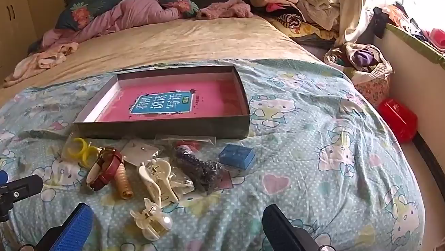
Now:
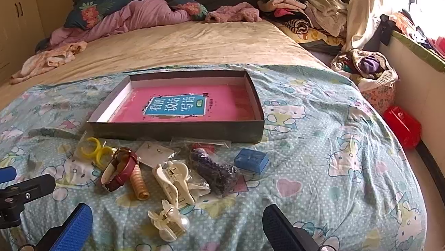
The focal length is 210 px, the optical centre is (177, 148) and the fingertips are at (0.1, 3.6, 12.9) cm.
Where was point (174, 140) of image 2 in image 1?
[158, 137]
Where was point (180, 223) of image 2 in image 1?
[162, 221]
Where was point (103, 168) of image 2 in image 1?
[89, 167]
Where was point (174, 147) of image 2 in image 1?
[158, 144]
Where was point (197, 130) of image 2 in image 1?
[182, 126]
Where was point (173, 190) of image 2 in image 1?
[156, 189]
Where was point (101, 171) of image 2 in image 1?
[87, 171]
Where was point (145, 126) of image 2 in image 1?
[130, 125]
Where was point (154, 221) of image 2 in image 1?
[137, 220]
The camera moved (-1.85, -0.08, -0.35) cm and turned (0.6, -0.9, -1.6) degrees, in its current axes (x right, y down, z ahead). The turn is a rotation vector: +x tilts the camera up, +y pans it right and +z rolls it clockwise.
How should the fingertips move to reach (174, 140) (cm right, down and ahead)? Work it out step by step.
In image 1: (158, 137)
Lens distortion: small
Corrected for the turn = (158, 137) rotated by (-0.6, 0.9, 1.6) degrees = (162, 139)
Disparity in x = 162 - 174 = -12 px
Pixels from centre = 162 - 177 = -15 px
Depth = (focal length · move right - pixels from centre · move ahead) / disparity = (210 · (-1.85) - (-15) · (-0.35)) / (-12) = (-388.5 - 5.25) / (-12) = -393.75 / (-12) = 32.8 cm
Right of the camera = (x - centre x) · depth / focal length = (174 - 177) · 32.8 / 210 = -0.5 cm
Down from the camera = (y - centre y) · depth / focal length = (140 - 148) · 32.8 / 210 = -1.2 cm
Offset = (right, down, depth) - fingertips = (-0.5, -1.2, 32.8) - (0.1, 3.6, 12.9) = (-0.6, -4.8, 19.9) cm
Would the fingertips close on that exact spot? no
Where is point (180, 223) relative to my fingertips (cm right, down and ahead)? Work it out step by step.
In image 1: (162, 221)
Lens distortion: small
Corrected for the turn = (162, 221) rotated by (-0.6, 0.9, 1.6) degrees = (163, 223)
Disparity in x = 163 - 180 = -17 px
Pixels from centre = 163 - 177 = -14 px
Depth = (focal length · move right - pixels from centre · move ahead) / disparity = (210 · (-1.85) - (-14) · (-0.35)) / (-17) = (-388.5 - 4.9) / (-17) = -393.4 / (-17) = 23.1 cm
Right of the camera ≈ 0.3 cm
Down from the camera ≈ 8.6 cm
Offset = (right, down, depth) - fingertips = (0.3, 8.6, 23.1) - (0.1, 3.6, 12.9) = (0.2, 5.0, 10.2) cm
Would the fingertips close on that exact spot? no
